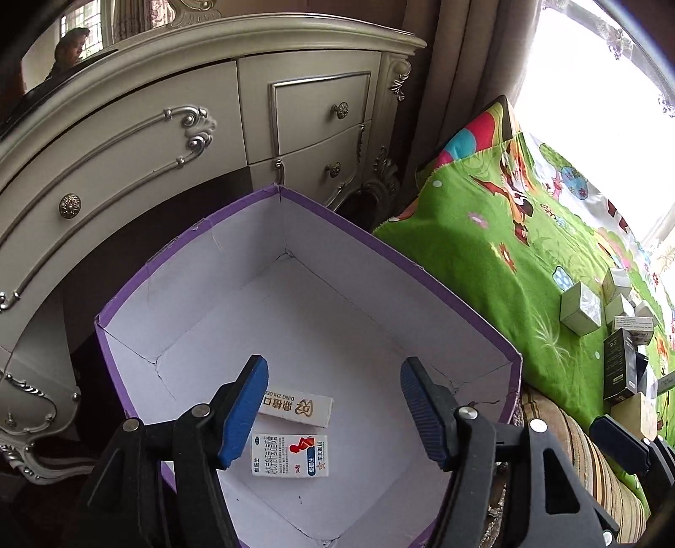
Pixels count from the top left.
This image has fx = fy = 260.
Between point (210, 250) and point (512, 105), the one lying at greater depth is point (512, 105).
In this image, the depth of point (299, 353) is roughly 28 centimetres.
From where the picture was taken, point (338, 358) is about 28 centimetres away.
The depth at point (352, 421) is 24 centimetres.
The straight-line distance between point (299, 353) and point (352, 421) is 9 centimetres.
The distance of point (338, 358) from point (210, 250) is about 18 centimetres.
